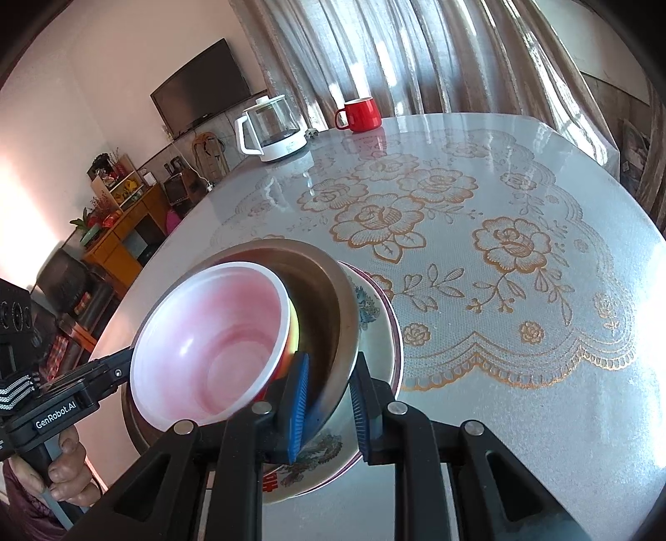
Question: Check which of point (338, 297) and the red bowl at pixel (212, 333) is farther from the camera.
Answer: Of point (338, 297) and the red bowl at pixel (212, 333), the more remote from the camera is the red bowl at pixel (212, 333).

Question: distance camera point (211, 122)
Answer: Point (211, 122) lies at roughly 173.2 centimetres from the camera.

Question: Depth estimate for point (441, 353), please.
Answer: Seen from the camera, point (441, 353) lies at a depth of 16.6 centimetres.

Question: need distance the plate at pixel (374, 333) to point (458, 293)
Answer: The vector from the plate at pixel (374, 333) to point (458, 293) has a length of 9.4 centimetres.

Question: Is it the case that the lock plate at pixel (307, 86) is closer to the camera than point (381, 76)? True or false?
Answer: I'd need a view that shows the lock plate, and this one doesn't.

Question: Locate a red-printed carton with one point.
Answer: There isn't a red-printed carton in this view.

